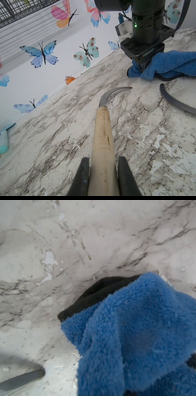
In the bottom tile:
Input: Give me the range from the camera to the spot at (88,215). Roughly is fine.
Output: 0.09 metres.
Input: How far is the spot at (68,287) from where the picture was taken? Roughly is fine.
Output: 0.10 metres.
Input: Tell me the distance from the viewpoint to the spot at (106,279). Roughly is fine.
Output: 0.10 metres.
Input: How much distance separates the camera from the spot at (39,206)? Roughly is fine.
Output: 0.09 metres.
